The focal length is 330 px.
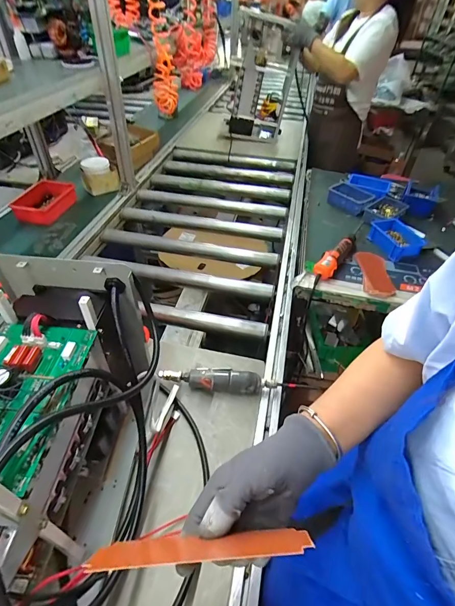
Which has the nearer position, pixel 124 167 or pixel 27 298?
pixel 27 298

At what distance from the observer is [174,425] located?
627 millimetres

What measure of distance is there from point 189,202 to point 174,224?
15.3 centimetres

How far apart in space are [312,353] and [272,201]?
654 mm

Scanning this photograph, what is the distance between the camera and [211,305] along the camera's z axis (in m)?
1.611

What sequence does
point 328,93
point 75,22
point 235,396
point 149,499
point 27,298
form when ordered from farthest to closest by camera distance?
point 328,93
point 75,22
point 235,396
point 149,499
point 27,298

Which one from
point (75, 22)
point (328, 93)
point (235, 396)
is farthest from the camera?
point (328, 93)

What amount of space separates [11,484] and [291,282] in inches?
29.72

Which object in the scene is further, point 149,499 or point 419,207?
point 419,207

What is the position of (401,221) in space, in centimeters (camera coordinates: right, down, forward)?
(56.0, -26.4, 108.3)

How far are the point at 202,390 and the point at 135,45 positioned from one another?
2.344 m

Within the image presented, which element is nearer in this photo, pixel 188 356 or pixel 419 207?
pixel 188 356

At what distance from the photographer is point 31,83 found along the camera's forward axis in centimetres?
110.3

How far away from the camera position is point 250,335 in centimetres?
83.3

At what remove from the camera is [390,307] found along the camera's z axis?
0.868 meters

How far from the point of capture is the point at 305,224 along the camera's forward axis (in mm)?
1144

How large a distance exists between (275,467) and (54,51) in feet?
4.366

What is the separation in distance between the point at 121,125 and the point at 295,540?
47.72 inches

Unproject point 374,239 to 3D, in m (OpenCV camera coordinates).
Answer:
(0.454, -0.196, 1.039)

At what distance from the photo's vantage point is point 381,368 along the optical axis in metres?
0.363

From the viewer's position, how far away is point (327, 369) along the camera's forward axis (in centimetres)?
119.6

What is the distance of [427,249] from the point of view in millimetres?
1024

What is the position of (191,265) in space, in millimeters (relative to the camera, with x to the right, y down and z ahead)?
(-136, -141, 1242)
